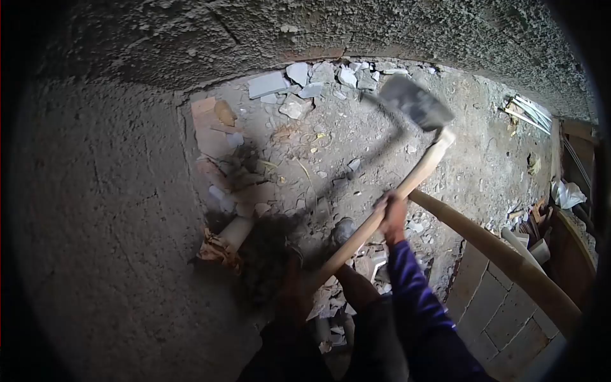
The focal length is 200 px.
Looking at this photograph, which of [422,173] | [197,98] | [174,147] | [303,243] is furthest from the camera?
[303,243]

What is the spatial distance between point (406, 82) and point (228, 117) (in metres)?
0.62

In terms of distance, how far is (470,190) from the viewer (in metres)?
0.79

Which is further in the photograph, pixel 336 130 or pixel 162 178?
pixel 336 130

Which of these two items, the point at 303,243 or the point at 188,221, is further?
the point at 303,243

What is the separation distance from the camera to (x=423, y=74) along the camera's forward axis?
62.5 cm

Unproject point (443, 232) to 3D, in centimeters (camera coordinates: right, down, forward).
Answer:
(71.2, 23.1, 84.3)

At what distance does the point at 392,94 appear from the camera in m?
0.53

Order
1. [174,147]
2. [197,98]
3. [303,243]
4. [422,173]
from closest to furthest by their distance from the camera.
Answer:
[422,173] < [174,147] < [197,98] < [303,243]

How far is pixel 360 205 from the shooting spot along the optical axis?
83.6 centimetres

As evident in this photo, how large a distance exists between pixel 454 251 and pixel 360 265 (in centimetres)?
61.6

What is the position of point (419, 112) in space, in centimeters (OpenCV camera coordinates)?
(35.9, -24.8, 52.5)

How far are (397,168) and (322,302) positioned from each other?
0.81 m

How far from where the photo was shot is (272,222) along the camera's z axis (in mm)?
855

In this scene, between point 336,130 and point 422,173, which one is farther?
point 336,130

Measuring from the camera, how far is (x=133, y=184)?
356 millimetres

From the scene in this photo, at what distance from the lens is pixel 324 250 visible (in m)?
0.89

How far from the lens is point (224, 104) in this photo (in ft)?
2.17

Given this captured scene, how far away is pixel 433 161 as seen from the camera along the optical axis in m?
0.46

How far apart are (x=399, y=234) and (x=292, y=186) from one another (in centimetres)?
47.6

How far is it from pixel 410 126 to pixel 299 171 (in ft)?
1.68

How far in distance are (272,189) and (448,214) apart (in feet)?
2.04

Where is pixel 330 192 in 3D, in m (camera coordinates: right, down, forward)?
(0.090, 0.011, 0.812)
